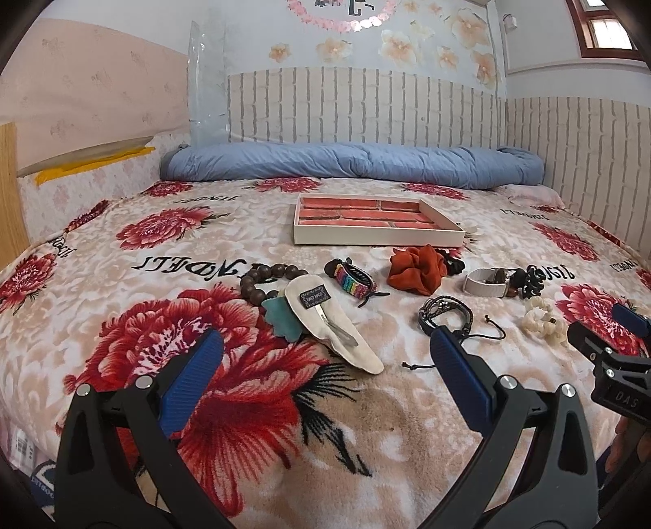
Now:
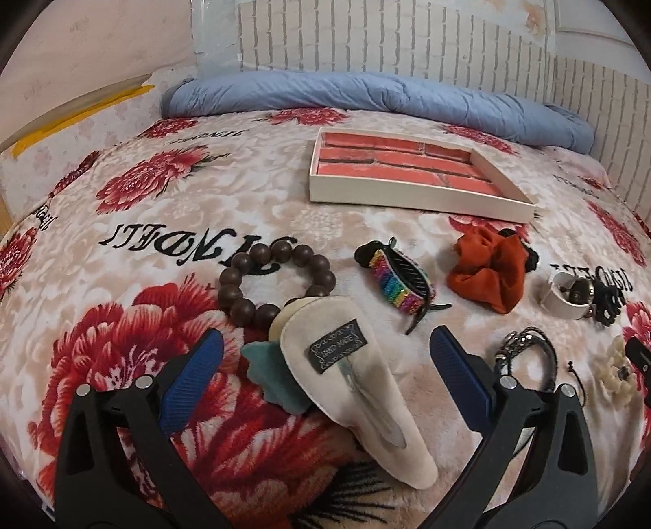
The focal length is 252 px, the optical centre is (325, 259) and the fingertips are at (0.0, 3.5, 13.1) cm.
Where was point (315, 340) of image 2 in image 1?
[302, 291]
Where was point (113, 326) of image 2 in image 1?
[162, 309]
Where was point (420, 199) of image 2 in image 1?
[372, 238]
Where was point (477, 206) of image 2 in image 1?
[416, 238]
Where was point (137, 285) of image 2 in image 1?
[179, 288]
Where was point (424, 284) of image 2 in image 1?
[369, 280]
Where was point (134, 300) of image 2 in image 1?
[178, 296]
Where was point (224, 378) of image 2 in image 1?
[248, 329]
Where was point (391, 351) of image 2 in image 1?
[350, 314]
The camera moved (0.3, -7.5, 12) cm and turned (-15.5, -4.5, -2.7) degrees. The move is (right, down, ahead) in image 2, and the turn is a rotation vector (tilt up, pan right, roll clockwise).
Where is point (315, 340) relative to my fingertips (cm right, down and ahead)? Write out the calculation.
Same point in image 1: (302, 291)
Lens distortion: small
Corrected for the turn = (302, 291) rotated by (15.5, 4.5, 2.7) degrees = (322, 222)
Shift in y = 222 - 340 = -118 px
Pixels from centre = 222 - 259 = -37 px
Depth = (focal length × move down - pixels from centre × move ahead) / shift = (252 × (-7.5) - (-37) × 12) / (-118) = (-1890 - (-444)) / (-118) = -1446 / (-118) = 12.3 cm
Right of the camera = (x - centre x) × depth / focal length = (315 - 325) × 12.3 / 252 = -0.5 cm
Down from the camera = (y - centre y) × depth / focal length = (340 - 259) × 12.3 / 252 = 4.0 cm
From the fingertips = (right, down, depth) - fingertips = (-0.5, 4.0, 12.3) - (0.0, 3.5, 13.1) = (-0.5, 0.5, -0.8) cm
Would closing now pinch that exact spot? yes
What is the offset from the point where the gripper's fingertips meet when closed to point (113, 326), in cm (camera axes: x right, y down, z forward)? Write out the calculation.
Same point in image 1: (162, 309)
Lens distortion: too large to triangulate
Estimated depth ≈ 14.6 cm
Right of the camera ≈ -17.4 cm
Down from the camera ≈ 5.5 cm
From the fingertips = (right, down, depth) - fingertips = (-17.4, 5.5, 14.6) - (0.0, 3.5, 13.1) = (-17.4, 2.0, 1.5) cm
Would closing now pinch that exact spot? no
